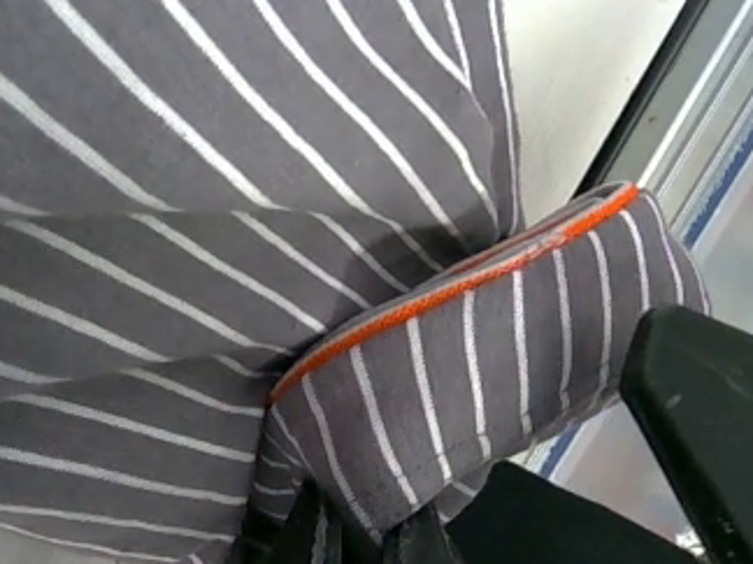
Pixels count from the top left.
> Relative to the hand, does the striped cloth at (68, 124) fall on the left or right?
Left
